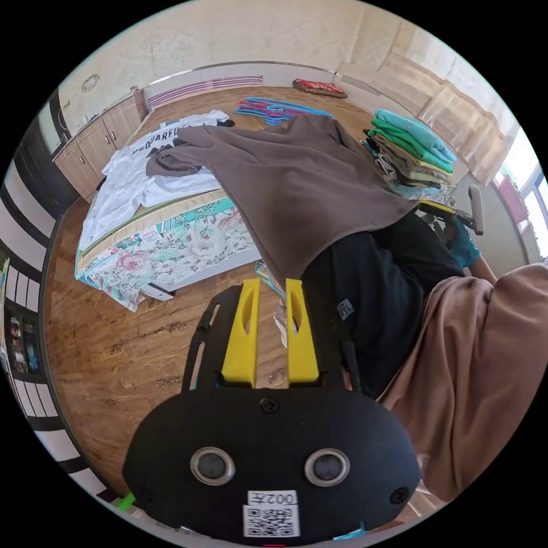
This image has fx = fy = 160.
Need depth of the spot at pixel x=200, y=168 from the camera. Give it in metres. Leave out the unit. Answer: 0.376
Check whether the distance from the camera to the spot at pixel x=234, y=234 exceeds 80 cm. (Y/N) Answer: N
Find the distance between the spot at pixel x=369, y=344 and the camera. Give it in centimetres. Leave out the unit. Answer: 16.9
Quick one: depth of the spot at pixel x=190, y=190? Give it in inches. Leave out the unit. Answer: 13.7
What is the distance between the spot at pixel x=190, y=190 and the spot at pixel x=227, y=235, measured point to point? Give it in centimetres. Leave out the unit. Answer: 17.5
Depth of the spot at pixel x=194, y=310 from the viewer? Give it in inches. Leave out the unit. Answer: 31.9
